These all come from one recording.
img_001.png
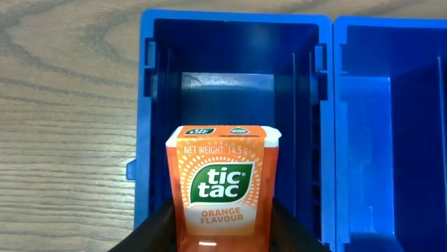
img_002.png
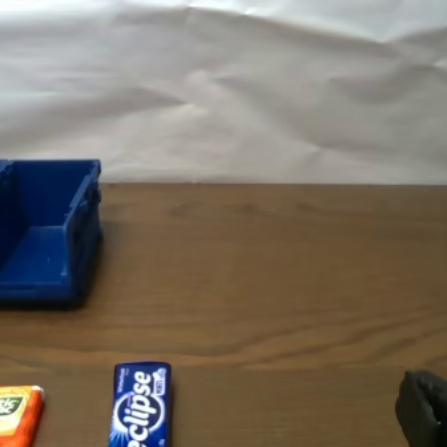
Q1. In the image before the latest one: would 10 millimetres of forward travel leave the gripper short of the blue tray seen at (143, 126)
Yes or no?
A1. yes

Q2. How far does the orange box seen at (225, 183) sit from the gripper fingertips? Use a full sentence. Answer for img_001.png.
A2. The distance from the fingertips to the orange box seen at (225, 183) is 26 millimetres.

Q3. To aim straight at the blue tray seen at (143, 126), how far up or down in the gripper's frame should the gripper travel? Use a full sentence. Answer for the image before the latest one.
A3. To line the gripper up with the blue tray seen at (143, 126) in its own frame, it must move 26 millimetres up.

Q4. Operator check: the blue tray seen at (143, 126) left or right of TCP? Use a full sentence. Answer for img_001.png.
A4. To reach the blue tray seen at (143, 126), the hand has to go left.

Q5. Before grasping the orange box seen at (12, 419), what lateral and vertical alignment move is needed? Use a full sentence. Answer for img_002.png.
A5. Before approaching the orange box seen at (12, 419), the arm must first move 118 millimetres left and 153 millimetres down.

